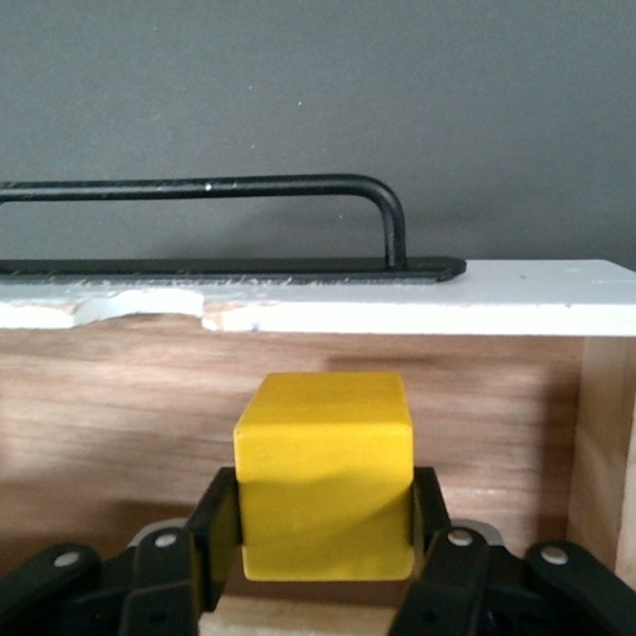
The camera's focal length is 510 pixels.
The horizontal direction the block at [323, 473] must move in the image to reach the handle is left.
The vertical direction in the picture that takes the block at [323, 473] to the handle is up.
